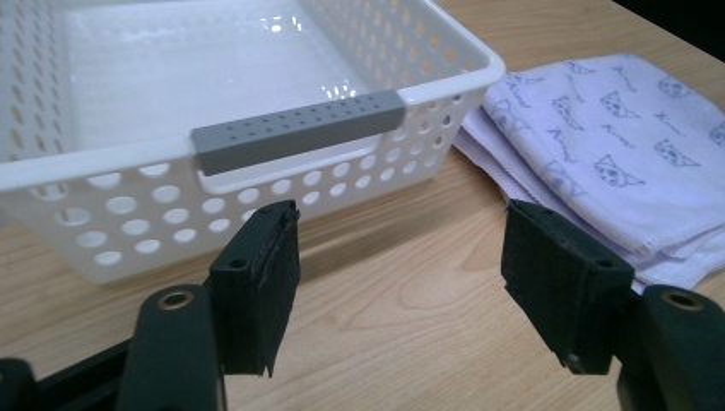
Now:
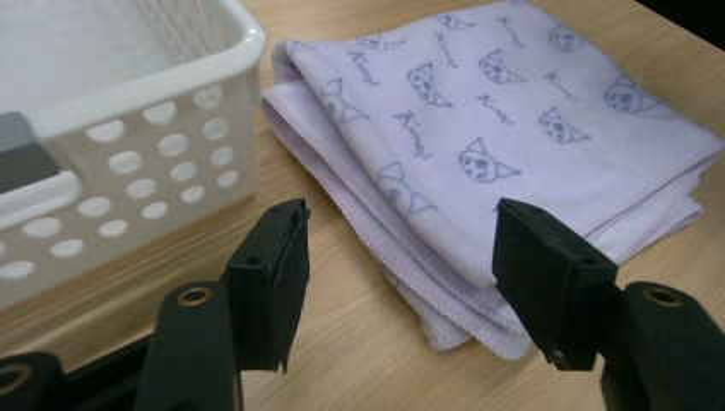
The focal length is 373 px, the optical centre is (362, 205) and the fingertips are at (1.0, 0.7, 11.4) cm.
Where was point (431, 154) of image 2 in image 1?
[576, 161]
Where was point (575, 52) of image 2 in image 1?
[683, 98]
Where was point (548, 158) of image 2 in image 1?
[666, 175]
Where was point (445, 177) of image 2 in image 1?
[588, 178]
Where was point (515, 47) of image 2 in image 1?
[629, 91]
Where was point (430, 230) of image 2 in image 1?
[589, 207]
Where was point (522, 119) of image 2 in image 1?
[641, 145]
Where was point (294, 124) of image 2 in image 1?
[469, 129]
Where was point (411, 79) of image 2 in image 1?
[555, 106]
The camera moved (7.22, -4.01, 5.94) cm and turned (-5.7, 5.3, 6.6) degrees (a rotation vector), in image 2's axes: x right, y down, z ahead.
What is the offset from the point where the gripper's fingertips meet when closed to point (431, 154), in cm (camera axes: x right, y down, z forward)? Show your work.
Same point in image 1: (576, 161)
Lens distortion: small
With the camera's turn undone = (576, 161) rotated by (5.7, -5.3, -6.6) degrees = (528, 104)
Parallax in x = 528 - 431 = 97 px
Pixels from centre = 528 - 362 = 166 px
Depth = (focal length * move right - pixels from centre * move ahead) / parallax = (373 * 7.22 - 166 * 5.94) / 97 = (2693.06 - 986.04) / 97 = 1707.02 / 97 = 17.6 cm
Right of the camera = (x - centre x) * depth / focal length = (431 - 362) * 17.6 / 373 = 3.3 cm
Down from the camera = (y - centre y) * depth / focal length = (154 - 205) * 17.6 / 373 = -2.4 cm
Offset = (right, down, depth) - fingertips = (3.3, -2.4, 17.6) - (1.0, 0.7, 11.4) = (2.3, -3.1, 6.2) cm
If I closed now, would that point be between the fingertips? no
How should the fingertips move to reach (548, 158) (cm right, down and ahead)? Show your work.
Same point in image 1: (666, 175)
Lens distortion: small
With the camera's turn undone = (666, 175) rotated by (5.7, -5.3, -6.6) degrees = (610, 109)
Parallax in x = 610 - 548 = 62 px
Pixels from centre = 610 - 362 = 248 px
Depth = (focal length * move right - pixels from centre * move ahead) / parallax = (373 * 7.22 - 248 * 5.94) / 62 = (2693.06 - 1473.12) / 62 = 1219.94 / 62 = 19.7 cm
Right of the camera = (x - centre x) * depth / focal length = (548 - 362) * 19.7 / 373 = 9.8 cm
Down from the camera = (y - centre y) * depth / focal length = (158 - 205) * 19.7 / 373 = -2.5 cm
Offset = (right, down, depth) - fingertips = (9.8, -2.5, 19.7) - (1.0, 0.7, 11.4) = (8.8, -3.2, 8.3) cm
If I closed now, would that point be between the fingertips? no
